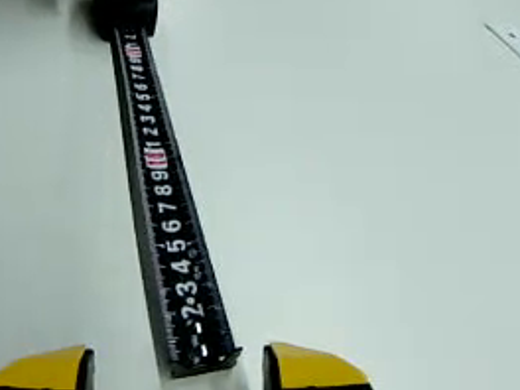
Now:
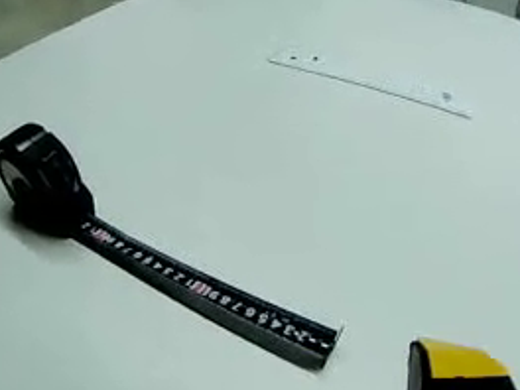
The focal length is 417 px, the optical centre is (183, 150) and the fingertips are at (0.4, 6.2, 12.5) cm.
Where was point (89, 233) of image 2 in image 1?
[124, 44]
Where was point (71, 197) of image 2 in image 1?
[128, 0]
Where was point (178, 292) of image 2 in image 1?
[132, 152]
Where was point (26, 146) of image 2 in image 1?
out of view
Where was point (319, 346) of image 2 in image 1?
[202, 350]
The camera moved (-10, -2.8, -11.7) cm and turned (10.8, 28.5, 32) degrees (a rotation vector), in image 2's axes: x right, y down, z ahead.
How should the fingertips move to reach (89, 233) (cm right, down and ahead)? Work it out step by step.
Match in image 1: (124, 44)
Lens distortion: small
With the camera's turn undone = (124, 44) rotated by (-10.8, -28.5, -32) degrees = (-150, 231)
Disparity in x = -150 - 89 = -239 px
Pixels from centre = -150 - 183 = -333 px
Depth = (focal length * move right - pixels from centre * move ahead) / disparity = (417 * (-10) - (-333) * (-11.7)) / (-239) = (-4170 - 3896.1) / (-239) = -8066.1 / (-239) = 33.7 cm
Right of the camera ~ -7.8 cm
Down from the camera ~ 6.9 cm
Offset = (right, down, depth) - fingertips = (-7.8, 6.9, 33.7) - (0.4, 6.2, 12.5) = (-8.2, 0.7, 21.2) cm
Would closing now pinch that exact spot? no
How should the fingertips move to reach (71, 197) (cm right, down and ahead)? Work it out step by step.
Match in image 1: (128, 0)
Lens distortion: small
With the camera's turn undone = (128, 0) rotated by (-10.8, -28.5, -32) degrees = (-173, 182)
Disparity in x = -173 - 71 = -244 px
Pixels from centre = -173 - 183 = -356 px
Depth = (focal length * move right - pixels from centre * move ahead) / disparity = (417 * (-10) - (-356) * (-11.7)) / (-244) = (-4170 - 4165.2) / (-244) = -8335.2 / (-244) = 34.2 cm
Right of the camera ~ -9.4 cm
Down from the camera ~ 4.0 cm
Offset = (right, down, depth) - fingertips = (-9.4, 4.0, 34.2) - (0.4, 6.2, 12.5) = (-9.8, -2.2, 21.7) cm
Would closing now pinch that exact spot? no
